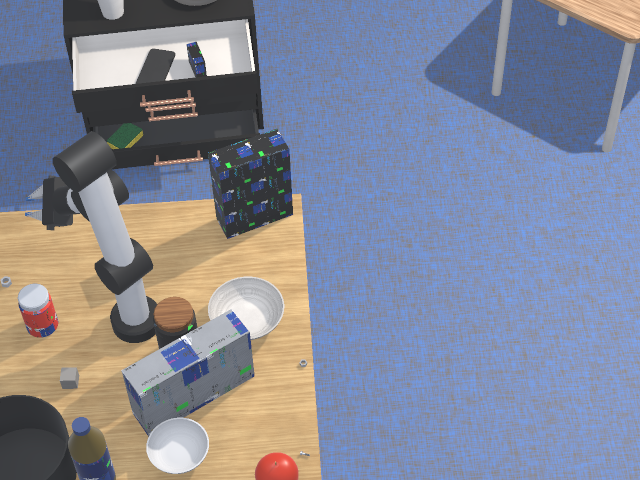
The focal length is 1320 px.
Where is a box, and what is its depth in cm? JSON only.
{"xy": [251, 183], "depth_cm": 262.2}
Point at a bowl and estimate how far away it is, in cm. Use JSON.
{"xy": [249, 304], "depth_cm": 261.7}
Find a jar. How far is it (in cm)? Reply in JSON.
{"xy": [37, 310], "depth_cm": 251.0}
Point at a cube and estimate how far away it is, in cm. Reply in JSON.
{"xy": [69, 378], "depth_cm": 249.0}
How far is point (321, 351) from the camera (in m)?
3.426
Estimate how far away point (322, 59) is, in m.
4.080
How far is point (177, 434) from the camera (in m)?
2.438
